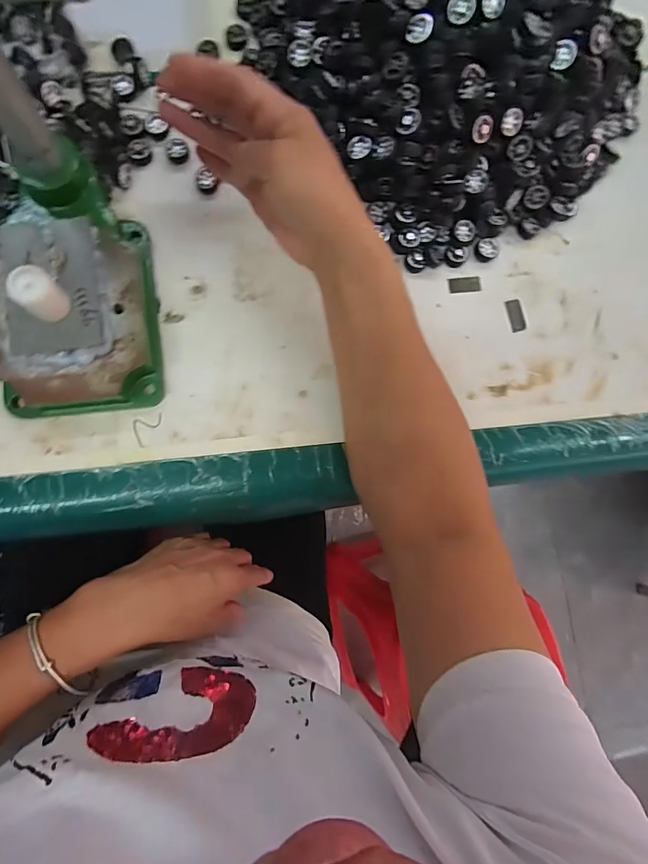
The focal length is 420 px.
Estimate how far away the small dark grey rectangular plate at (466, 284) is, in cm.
35.4
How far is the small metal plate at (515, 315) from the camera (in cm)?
35.4
